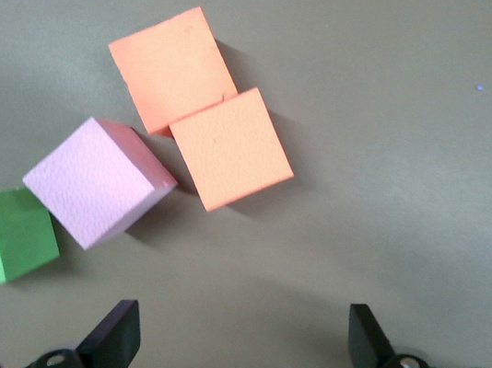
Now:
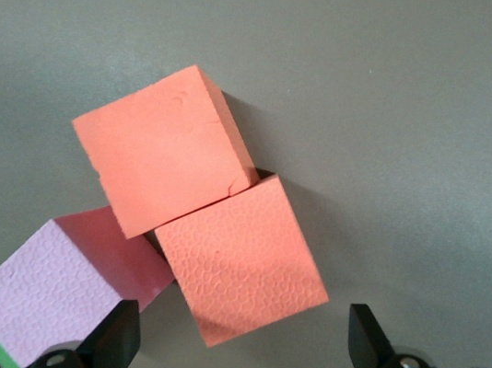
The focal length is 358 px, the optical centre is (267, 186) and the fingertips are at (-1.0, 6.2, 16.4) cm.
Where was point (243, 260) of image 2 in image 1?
[232, 145]
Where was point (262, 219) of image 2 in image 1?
[246, 117]
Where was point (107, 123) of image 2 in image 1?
[134, 47]
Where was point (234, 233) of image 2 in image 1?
[226, 126]
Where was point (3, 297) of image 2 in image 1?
[54, 176]
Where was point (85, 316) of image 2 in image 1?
[116, 190]
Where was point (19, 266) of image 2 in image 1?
[67, 152]
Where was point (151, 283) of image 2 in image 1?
[161, 178]
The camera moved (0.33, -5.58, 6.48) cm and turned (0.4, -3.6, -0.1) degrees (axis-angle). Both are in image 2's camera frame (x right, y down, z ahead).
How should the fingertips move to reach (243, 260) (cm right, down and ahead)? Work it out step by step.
Match in image 1: (232, 145)
Lens distortion: small
Without the rotation = (232, 145) rotated by (-0.4, 3.6, 0.1) degrees = (255, 148)
Parallax in y = 148 - 260 = -112 px
Pixels from centre = 148 - 186 = -38 px
Depth = (focal length * move down - pixels from centre * move ahead) / parallax = (358 * (-5.58) - (-38) * 6.48) / (-112) = (-1997.64 - (-246.24)) / (-112) = -1751.4 / (-112) = 15.6 cm
Right of the camera = (x - centre x) * depth / focal length = (243 - 267) * 15.6 / 358 = -1.0 cm
Down from the camera = (y - centre y) * depth / focal length = (260 - 186) * 15.6 / 358 = 3.2 cm
From the fingertips = (right, down, depth) - fingertips = (-1.0, 3.2, 15.6) - (-1.0, 6.2, 16.4) = (0.0, -3.0, -0.8) cm
Between the fingers? no
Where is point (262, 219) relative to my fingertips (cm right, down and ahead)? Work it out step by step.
Match in image 1: (246, 117)
Lens distortion: small
Without the rotation = (246, 117) rotated by (-0.4, 3.6, 0.1) degrees = (269, 120)
Parallax in y = 120 - 219 = -99 px
Pixels from centre = 120 - 186 = -66 px
Depth = (focal length * move down - pixels from centre * move ahead) / parallax = (358 * (-5.58) - (-66) * 6.48) / (-99) = (-1997.64 - (-427.68)) / (-99) = -1569.96 / (-99) = 15.9 cm
Right of the camera = (x - centre x) * depth / focal length = (262 - 267) * 15.9 / 358 = -0.2 cm
Down from the camera = (y - centre y) * depth / focal length = (219 - 186) * 15.9 / 358 = 1.5 cm
From the fingertips = (right, down, depth) - fingertips = (-0.2, 1.5, 15.9) - (-1.0, 6.2, 16.4) = (0.8, -4.7, -0.5) cm
Between the fingers? no
